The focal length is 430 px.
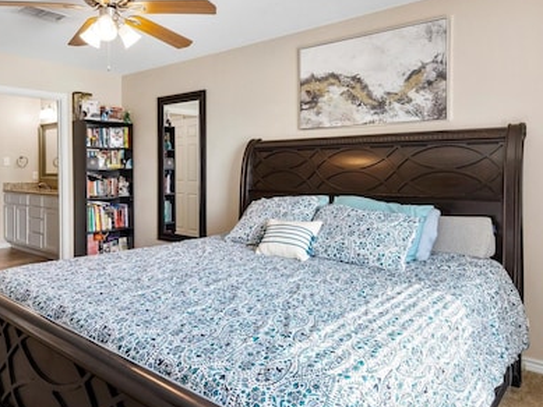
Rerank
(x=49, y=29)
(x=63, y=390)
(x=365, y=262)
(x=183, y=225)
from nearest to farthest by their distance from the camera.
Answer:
(x=63, y=390), (x=365, y=262), (x=49, y=29), (x=183, y=225)

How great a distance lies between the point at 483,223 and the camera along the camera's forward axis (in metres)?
2.67

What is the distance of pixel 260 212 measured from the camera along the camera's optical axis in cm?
326

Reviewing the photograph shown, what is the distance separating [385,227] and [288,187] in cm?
119

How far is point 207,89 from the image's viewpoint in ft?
14.2

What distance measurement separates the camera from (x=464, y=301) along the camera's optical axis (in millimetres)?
1931

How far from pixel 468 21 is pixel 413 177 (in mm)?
1082

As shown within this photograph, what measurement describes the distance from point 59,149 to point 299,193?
9.59 feet

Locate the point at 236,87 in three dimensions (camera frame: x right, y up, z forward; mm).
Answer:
(-340, 1130, 4061)

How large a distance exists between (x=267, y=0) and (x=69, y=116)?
9.55 ft

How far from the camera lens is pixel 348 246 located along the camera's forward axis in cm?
260

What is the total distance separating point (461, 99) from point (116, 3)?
2237 mm

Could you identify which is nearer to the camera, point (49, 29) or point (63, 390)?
point (63, 390)

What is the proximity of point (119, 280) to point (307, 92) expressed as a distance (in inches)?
87.6

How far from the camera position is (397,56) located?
3067 mm

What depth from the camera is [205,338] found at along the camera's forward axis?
1.39m

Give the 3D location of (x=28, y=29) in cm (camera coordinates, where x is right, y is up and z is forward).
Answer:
(-206, 147, 345)

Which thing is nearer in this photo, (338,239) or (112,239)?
(338,239)

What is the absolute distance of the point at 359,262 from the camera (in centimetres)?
252

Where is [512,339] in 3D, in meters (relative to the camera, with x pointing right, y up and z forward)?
(1.20, -0.67, 2.28)

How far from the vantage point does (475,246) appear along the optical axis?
8.65ft

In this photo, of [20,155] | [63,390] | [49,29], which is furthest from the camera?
[20,155]

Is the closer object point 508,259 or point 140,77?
point 508,259
